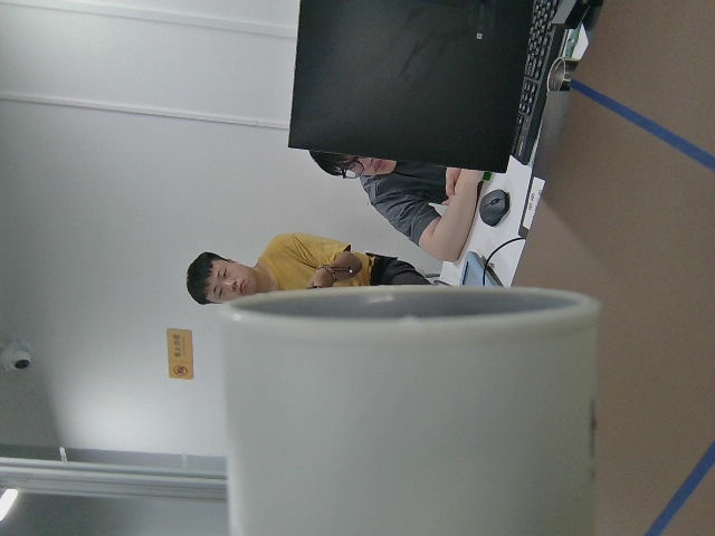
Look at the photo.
- depth to the spot at (231, 31): 2323 mm.
- estimated 3D distance, the spot at (658, 331) to the spot at (547, 444): 399 mm.
- front-most of the spot at (453, 332), the spot at (70, 54): The spot at (453, 332).
- the spot at (547, 444) depth from viewpoint: 118 mm.
- closer one (the spot at (375, 394), the spot at (658, 331)): The spot at (375, 394).
